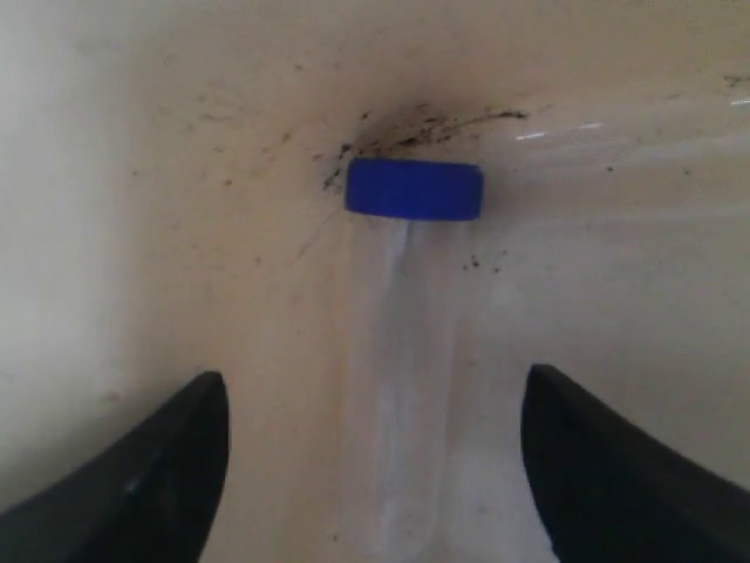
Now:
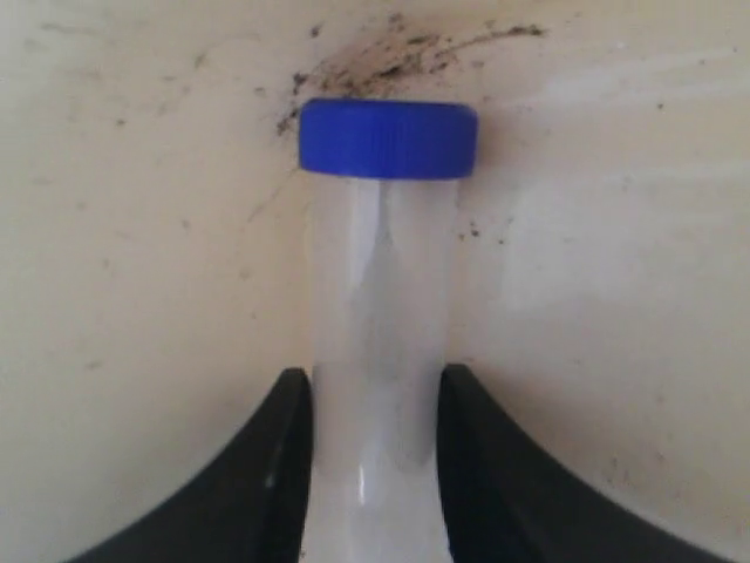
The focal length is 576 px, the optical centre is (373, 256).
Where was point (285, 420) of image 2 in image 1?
on the gripper
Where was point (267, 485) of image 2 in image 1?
on the gripper
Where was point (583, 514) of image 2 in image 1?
on the gripper
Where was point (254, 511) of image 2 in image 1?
on the gripper
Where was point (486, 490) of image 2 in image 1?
on the gripper
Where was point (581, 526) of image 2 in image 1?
on the gripper
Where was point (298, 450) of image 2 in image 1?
on the gripper
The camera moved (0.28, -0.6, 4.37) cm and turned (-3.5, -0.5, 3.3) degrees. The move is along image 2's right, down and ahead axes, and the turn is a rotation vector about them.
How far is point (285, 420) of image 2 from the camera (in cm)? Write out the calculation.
Same point in image 1: it moves with the camera, so can't triangulate
Depth by eye ≈ 9.4 cm
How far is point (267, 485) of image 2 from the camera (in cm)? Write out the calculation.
Same point in image 1: it moves with the camera, so can't triangulate
Depth by eye ≈ 7.6 cm
